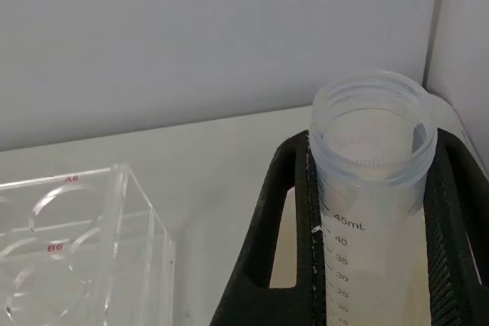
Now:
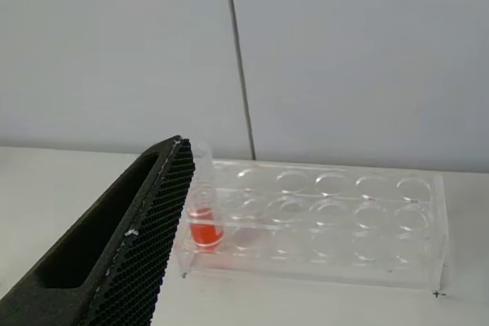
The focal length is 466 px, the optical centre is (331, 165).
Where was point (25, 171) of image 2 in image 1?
out of view
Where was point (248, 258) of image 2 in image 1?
out of view
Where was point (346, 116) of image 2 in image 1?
out of view
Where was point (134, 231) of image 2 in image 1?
on the gripper
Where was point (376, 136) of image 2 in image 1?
[74, 91]
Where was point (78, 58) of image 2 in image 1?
out of view
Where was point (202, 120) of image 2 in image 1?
out of view
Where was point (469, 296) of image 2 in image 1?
out of view
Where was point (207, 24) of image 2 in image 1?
out of view
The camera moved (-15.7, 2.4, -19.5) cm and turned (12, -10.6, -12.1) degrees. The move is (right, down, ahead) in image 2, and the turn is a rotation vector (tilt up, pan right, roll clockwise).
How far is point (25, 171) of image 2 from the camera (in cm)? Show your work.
Match in image 1: out of view, so can't triangulate
Estimated depth ≈ 55.1 cm
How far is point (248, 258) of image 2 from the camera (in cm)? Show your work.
Match in image 1: out of view, so can't triangulate
Estimated depth ≈ 43.2 cm
